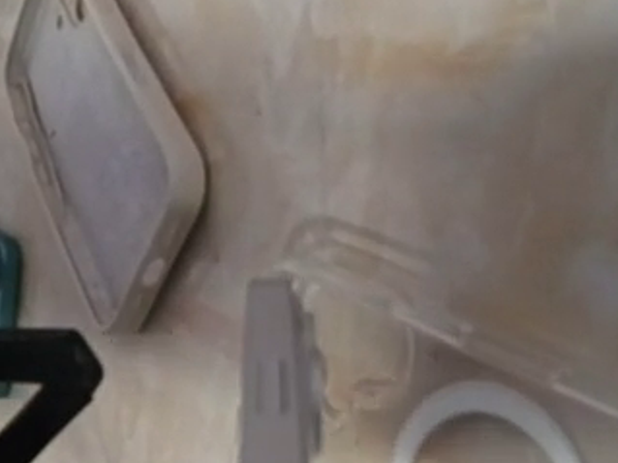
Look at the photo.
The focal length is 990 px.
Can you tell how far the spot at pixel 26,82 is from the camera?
It's about 38.9 centimeters away.
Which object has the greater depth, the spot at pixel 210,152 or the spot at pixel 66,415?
That's the spot at pixel 210,152.
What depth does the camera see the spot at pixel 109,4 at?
I'd estimate 32.6 centimeters.
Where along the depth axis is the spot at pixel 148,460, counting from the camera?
About 30.9 centimeters from the camera.
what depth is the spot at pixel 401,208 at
Somewhere near 22.1 centimeters.
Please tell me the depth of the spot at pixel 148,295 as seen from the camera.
I'd estimate 30.1 centimeters.
